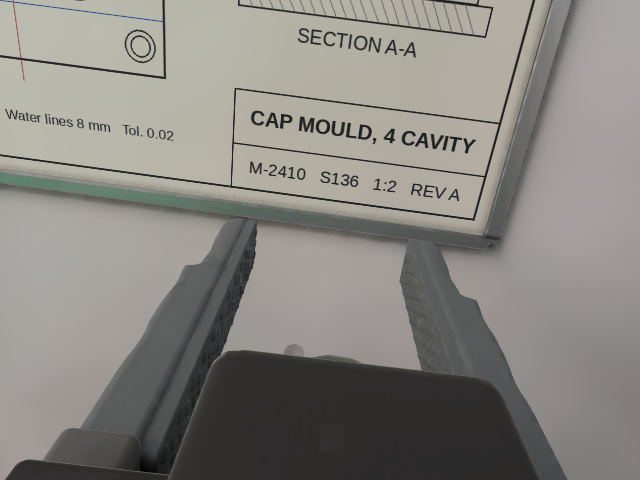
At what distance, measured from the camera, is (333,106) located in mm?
395

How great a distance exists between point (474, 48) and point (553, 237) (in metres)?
0.190

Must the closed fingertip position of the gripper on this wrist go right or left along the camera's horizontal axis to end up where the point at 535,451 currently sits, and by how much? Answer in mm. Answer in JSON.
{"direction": "right", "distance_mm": 35}

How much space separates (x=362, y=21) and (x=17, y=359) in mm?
528

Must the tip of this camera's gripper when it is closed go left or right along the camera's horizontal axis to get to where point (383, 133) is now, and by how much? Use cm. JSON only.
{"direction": "right", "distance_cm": 5.1}

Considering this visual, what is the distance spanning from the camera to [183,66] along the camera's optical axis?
391mm

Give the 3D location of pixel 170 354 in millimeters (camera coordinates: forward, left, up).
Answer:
(94, 30, -23)

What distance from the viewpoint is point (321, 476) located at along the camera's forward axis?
37mm

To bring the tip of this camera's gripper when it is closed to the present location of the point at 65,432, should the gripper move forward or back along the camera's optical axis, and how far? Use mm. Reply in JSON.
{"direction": "back", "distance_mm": 96}

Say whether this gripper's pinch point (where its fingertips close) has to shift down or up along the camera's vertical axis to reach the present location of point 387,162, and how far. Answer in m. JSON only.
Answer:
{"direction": "up", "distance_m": 0.072}

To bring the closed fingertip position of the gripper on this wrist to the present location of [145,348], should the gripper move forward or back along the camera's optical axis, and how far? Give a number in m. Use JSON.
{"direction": "back", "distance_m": 0.073}

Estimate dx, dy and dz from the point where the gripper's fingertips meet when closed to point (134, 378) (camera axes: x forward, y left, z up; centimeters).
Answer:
(-8.1, 3.8, -2.2)

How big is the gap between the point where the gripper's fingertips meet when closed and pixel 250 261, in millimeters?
29

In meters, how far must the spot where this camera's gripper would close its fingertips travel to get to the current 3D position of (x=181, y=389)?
0.090

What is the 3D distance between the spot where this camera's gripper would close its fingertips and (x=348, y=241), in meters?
0.287

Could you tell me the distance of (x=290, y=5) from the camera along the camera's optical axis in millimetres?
366

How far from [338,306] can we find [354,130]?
0.602 feet

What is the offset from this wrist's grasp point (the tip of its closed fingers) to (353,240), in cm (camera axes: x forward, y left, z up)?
(28.5, -2.9, 0.3)

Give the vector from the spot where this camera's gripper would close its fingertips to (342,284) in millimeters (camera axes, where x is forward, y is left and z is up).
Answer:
(306, -19, -41)

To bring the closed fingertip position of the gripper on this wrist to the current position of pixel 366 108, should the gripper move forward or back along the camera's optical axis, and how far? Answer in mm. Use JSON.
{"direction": "forward", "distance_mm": 225}
